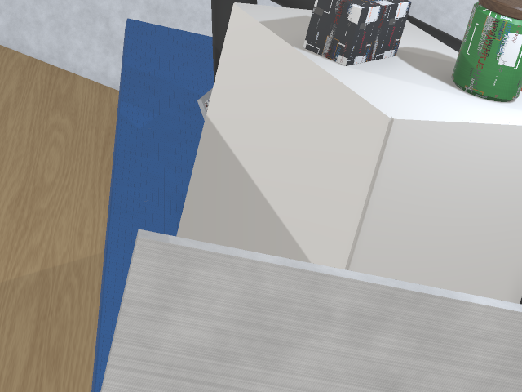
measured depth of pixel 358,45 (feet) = 6
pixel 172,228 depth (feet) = 8
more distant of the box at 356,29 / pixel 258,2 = pixel 258,2
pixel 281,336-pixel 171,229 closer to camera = pixel 281,336
